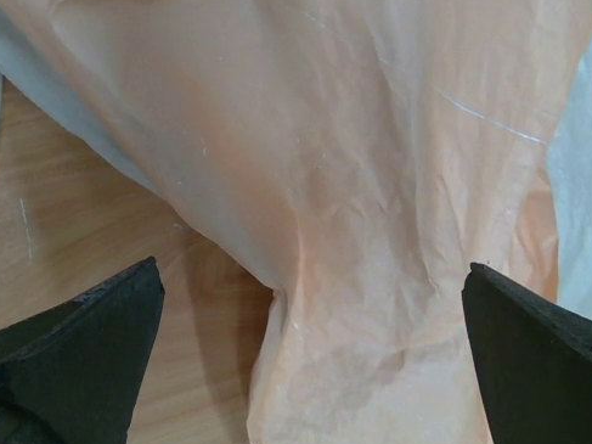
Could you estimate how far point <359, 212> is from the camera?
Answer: about 20cm
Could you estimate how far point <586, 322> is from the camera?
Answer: about 10cm
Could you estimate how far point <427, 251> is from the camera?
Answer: about 21cm
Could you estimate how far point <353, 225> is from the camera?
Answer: about 20cm
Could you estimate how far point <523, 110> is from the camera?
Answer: about 22cm
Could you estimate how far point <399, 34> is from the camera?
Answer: about 18cm
